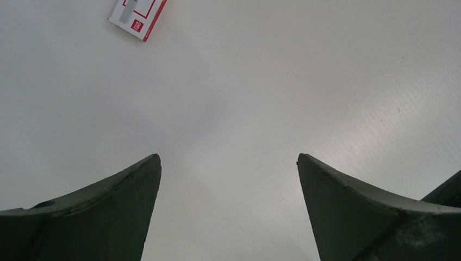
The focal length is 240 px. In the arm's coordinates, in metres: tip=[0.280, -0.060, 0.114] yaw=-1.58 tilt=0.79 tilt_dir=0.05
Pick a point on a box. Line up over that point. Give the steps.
Box: at (136, 13)
Where the gripper would land: (235, 138)
Error right in the image ~ -0.098 m
Error up in the image ~ 0.128 m
Image right, in the arm's axes = (cos(yaw), sin(yaw)) = (cos(-1.58), sin(-1.58)) = (-0.009, -1.000)
Image up, in the arm's axes = (-sin(yaw), cos(yaw)) = (1.000, -0.009)
Move = error right * image right + error up * image up = -0.098 * (-0.009, -1.000) + 0.128 * (1.000, -0.009) = (0.129, 0.097) m
Goal = tip + move = (0.280, -0.060) + (0.129, 0.097) = (0.409, 0.037) m
Distance to move = sqrt(0.129**2 + 0.097**2) = 0.161 m
Lined up already (within 0.02 m)? 0.161 >= 0.02, so no
